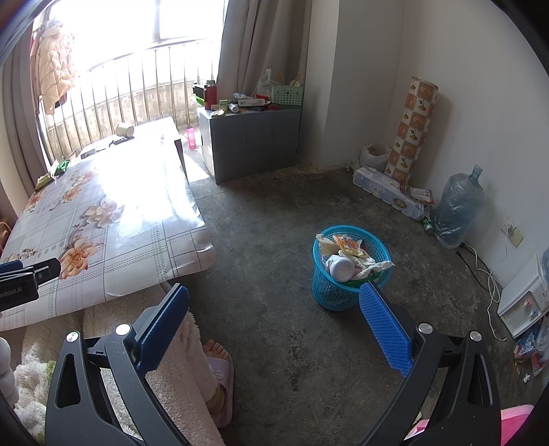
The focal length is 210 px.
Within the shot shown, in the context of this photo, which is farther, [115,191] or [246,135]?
[246,135]

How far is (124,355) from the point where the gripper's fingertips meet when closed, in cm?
9.7

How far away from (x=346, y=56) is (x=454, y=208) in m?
1.032

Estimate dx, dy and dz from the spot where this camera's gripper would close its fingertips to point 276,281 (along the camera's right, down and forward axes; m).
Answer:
(0.010, 0.166, 0.637)

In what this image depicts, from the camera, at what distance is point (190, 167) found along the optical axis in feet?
4.452

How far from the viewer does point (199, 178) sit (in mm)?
1256

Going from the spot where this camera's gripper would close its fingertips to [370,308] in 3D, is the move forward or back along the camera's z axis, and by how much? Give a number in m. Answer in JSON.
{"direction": "back", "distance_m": 0.034}

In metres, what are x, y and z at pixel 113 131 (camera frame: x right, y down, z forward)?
(-1.749, -1.037, 1.631)

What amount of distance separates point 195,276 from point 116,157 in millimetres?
513

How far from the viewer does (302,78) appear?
1.151 m

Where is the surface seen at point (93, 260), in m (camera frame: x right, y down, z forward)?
(-0.251, 0.047, 0.213)

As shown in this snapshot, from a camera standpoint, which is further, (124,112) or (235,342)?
(124,112)

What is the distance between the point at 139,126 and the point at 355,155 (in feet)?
4.622

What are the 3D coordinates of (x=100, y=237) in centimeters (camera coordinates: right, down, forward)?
(-26.6, 1.7, 24.5)

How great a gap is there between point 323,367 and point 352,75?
144.1cm

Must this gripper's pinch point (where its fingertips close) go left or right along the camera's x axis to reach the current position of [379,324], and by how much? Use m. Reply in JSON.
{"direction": "right", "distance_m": 0.049}

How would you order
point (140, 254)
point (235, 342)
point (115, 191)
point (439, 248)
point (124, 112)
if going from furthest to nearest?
1. point (124, 112)
2. point (439, 248)
3. point (235, 342)
4. point (115, 191)
5. point (140, 254)

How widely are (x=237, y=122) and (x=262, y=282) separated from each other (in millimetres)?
805

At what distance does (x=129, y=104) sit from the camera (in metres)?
1.537

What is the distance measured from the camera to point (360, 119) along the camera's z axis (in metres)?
1.213

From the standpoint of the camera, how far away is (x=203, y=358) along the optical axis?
0.334m

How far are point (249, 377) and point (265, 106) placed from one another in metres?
1.278

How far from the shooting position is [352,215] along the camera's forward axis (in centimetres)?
106.1

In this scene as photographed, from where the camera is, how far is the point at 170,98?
5.682 feet

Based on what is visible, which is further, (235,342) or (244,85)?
(244,85)

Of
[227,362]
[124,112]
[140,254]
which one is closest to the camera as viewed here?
[140,254]

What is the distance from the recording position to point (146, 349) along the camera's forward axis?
0.195 feet
